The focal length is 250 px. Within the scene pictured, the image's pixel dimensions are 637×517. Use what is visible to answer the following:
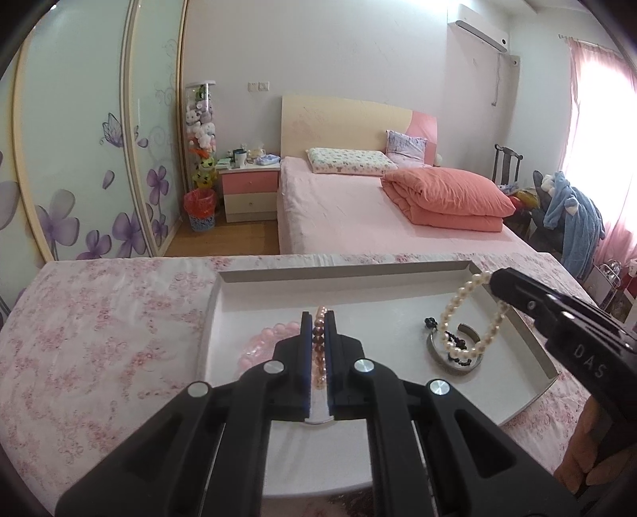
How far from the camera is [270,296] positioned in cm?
25.6

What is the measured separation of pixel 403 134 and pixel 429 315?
218.4cm

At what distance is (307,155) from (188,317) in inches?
72.25

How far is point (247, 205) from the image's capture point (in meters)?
1.858

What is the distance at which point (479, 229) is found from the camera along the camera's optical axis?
1.150 m

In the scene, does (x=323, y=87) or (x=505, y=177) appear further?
(x=505, y=177)

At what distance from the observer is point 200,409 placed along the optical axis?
0.053 m

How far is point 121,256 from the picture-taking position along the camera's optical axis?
1.011m

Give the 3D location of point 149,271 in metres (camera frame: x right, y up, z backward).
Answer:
(-0.233, -0.017, -0.280)

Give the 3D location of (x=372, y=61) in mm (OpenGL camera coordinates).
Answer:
(486, 1757, -1604)

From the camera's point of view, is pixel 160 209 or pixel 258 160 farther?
pixel 258 160

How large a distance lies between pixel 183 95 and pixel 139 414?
7.304 feet

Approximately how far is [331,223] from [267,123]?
1342 mm

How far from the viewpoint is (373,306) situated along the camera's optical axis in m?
0.262

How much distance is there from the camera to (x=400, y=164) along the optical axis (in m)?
1.873

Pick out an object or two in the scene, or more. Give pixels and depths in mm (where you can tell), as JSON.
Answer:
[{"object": "chunky pink bead bracelet", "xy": [271, 338]}, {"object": "pink floral cloth", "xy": [111, 325], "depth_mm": 198}, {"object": "grey tray", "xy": [342, 275], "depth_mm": 271}, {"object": "nightstand", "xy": [248, 191], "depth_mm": 1797}, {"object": "black bead bracelet", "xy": [460, 343]}, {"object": "pink bed", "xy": [378, 206], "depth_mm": 1278}]

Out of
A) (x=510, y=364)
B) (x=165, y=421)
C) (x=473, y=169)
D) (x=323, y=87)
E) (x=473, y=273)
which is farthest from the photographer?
(x=473, y=169)

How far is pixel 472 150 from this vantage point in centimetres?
221.8
